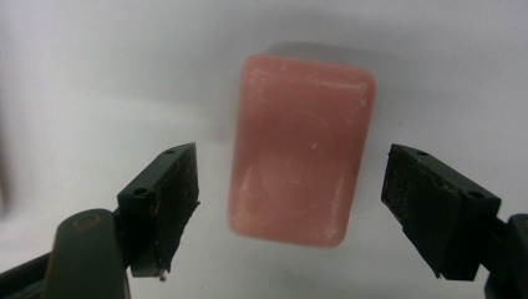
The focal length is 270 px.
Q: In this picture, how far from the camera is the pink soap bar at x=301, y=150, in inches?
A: 4.1 inches.
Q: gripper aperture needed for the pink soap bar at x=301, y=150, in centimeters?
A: 5.0 centimeters.
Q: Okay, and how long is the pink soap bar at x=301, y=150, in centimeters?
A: 7.5 centimeters.
